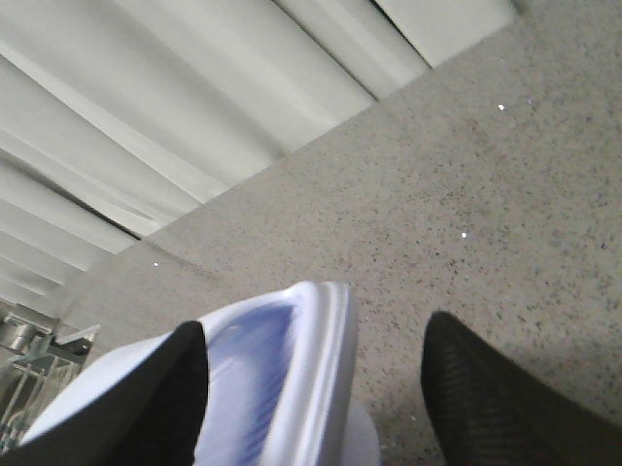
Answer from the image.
**Question:** Compute the depth of pixel x=120, y=425 in camera coordinates.
**Answer:** about 0.072 m

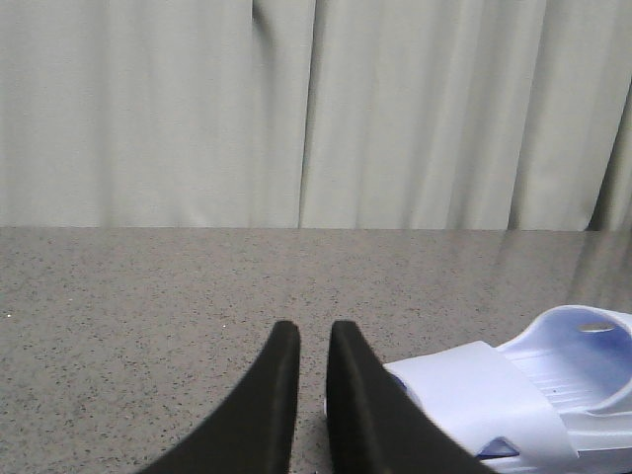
**Question:** Compute the depth of pixel x=152, y=95 in camera coordinates.
**Answer:** about 0.578 m

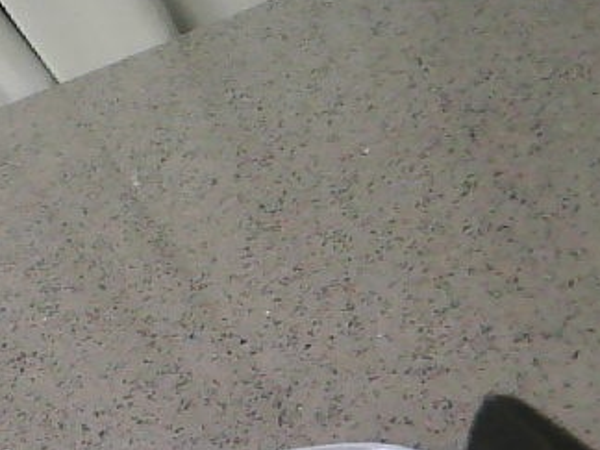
**Question:** Compute the depth of pixel x=586, y=139 in camera coordinates.
**Answer:** about 0.399 m

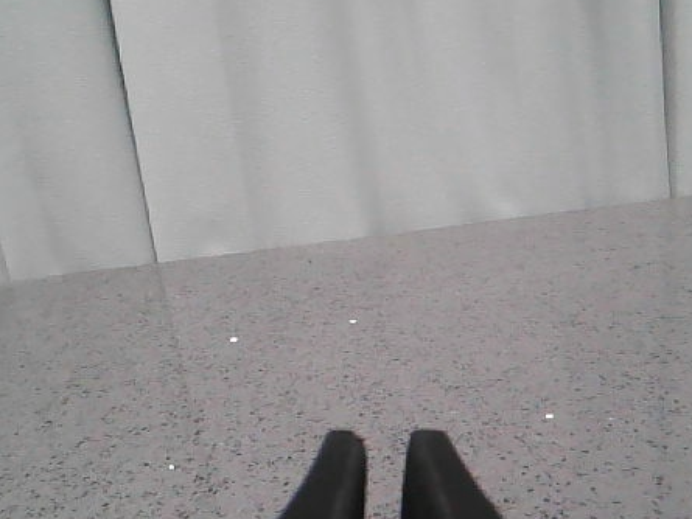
**Question:** Compute the depth of pixel x=126, y=477 in camera coordinates.
**Answer:** about 0.331 m

